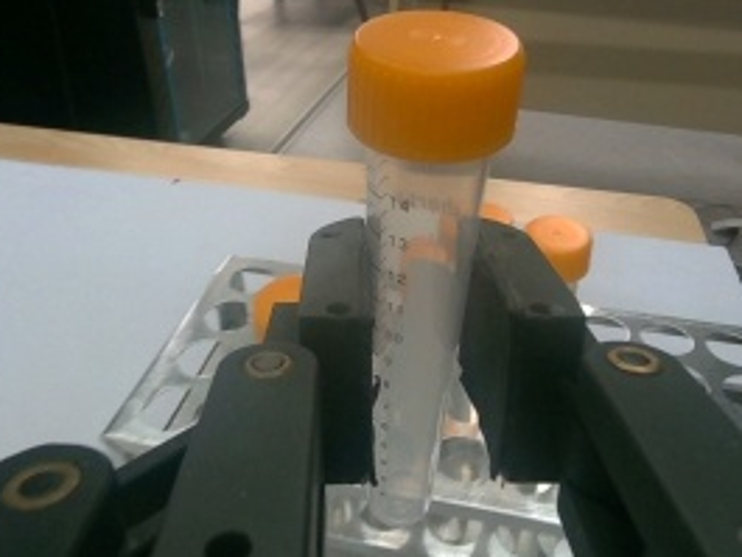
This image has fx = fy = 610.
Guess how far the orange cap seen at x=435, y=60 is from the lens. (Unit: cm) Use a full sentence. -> From where the picture was taken, the orange cap seen at x=435, y=60 is about 6.2 centimeters away.
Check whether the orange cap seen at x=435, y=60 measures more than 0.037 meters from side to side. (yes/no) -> No
